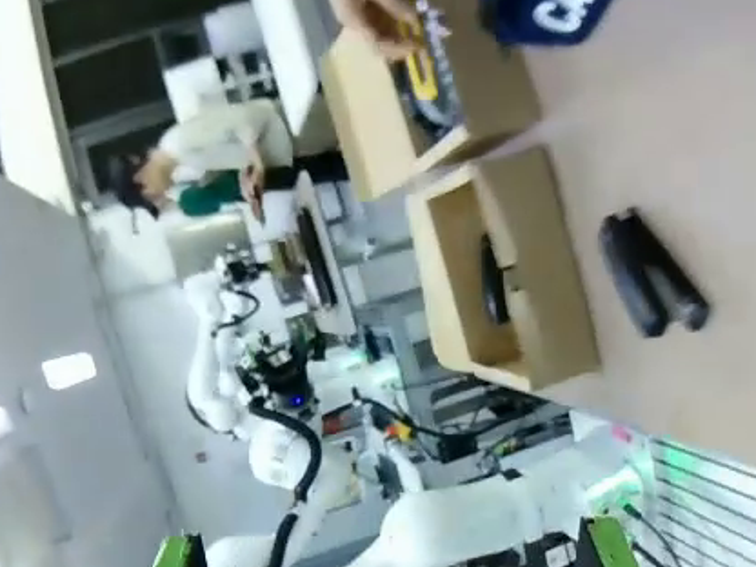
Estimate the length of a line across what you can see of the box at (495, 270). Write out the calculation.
Physical size ≈ 24.3 cm
Endpoints: (469, 164), (526, 391)
Apparent size = √((526 − 469)² + (391 − 164)²) = 234 px
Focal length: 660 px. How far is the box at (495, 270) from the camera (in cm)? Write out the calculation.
Distance from the camera = focal length × physical size ÷ apparent size = 660 × 24.3 ÷ 234 = 68.5 cm
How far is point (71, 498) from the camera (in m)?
3.536
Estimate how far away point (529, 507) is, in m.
0.908
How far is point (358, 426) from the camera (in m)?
3.288
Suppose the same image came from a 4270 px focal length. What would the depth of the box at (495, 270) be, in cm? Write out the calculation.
Distance from the camera = focal length × physical size ÷ apparent size = 4270 × 24.3 ÷ 234 = 443.4 cm
